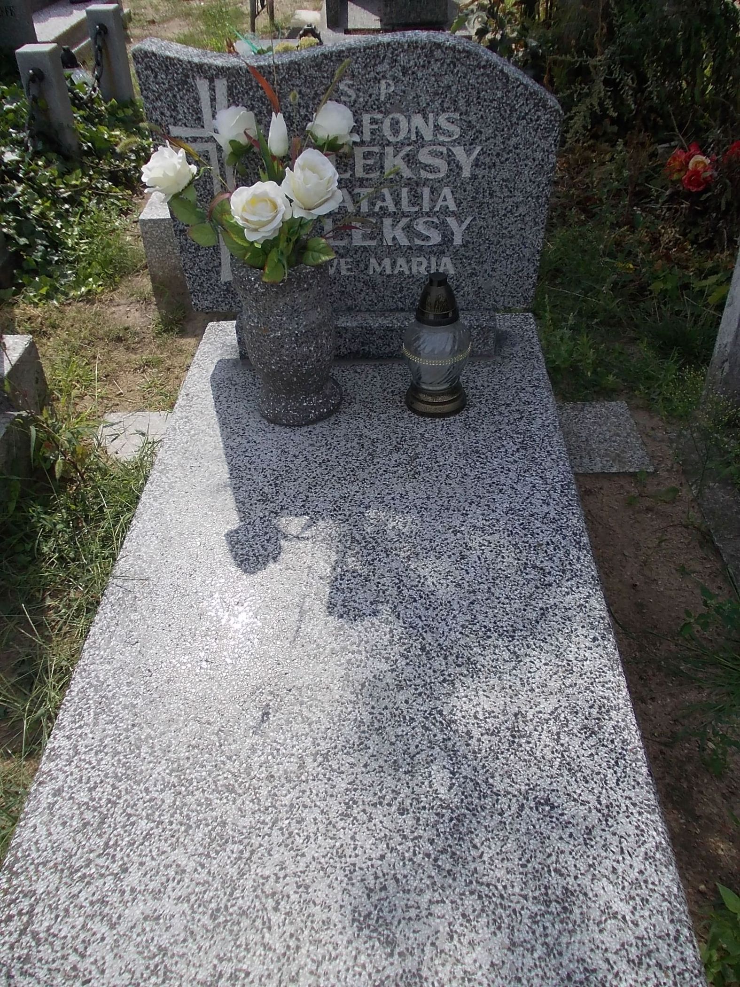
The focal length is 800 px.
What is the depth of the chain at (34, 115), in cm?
293.6
